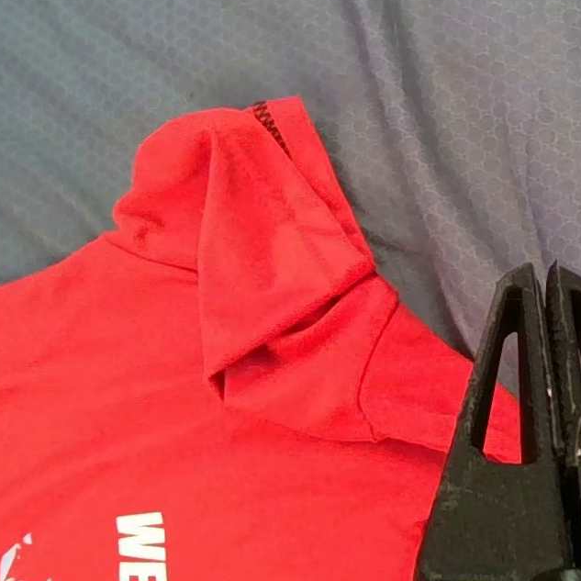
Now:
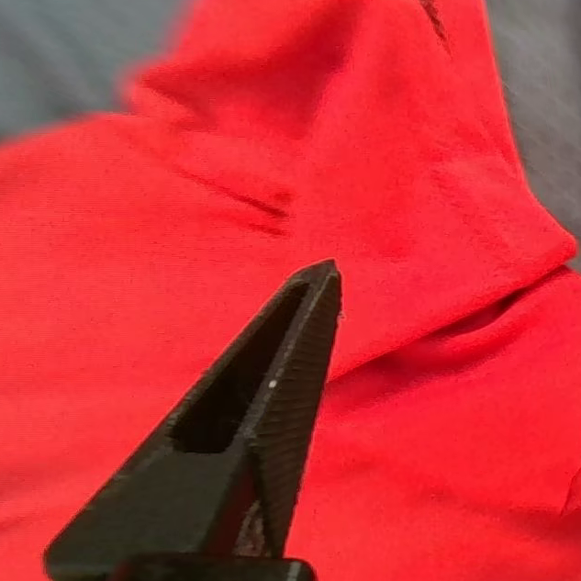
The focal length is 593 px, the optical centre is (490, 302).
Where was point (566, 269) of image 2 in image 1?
[372, 274]
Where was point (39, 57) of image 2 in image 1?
[74, 206]
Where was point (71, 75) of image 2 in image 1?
[90, 213]
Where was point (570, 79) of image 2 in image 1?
[371, 138]
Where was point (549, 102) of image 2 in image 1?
[361, 158]
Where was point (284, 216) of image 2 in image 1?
[208, 274]
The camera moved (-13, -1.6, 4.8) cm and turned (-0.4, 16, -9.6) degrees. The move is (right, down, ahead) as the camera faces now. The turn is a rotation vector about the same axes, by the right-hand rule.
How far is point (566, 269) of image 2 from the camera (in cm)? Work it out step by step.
In image 1: (372, 274)
Lens distortion: small
With the camera's turn undone = (372, 274) rotated by (0.4, -16, 9.6) degrees = (193, 231)
Disparity in x = 193 − 566 = -373 px
Pixels from centre = 193 − 490 = -297 px
Depth = (focal length × move right − pixels from centre × move ahead) ÷ disparity = (593 × (-13) − (-297) × 4.8) ÷ (-373) = (-7709 − (-1425.6)) ÷ (-373) = -6283.4 ÷ (-373) = 16.8 cm
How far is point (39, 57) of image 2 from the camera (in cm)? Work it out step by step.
In image 1: (74, 206)
Lens distortion: too large to triangulate
Depth ≈ 17.2 cm
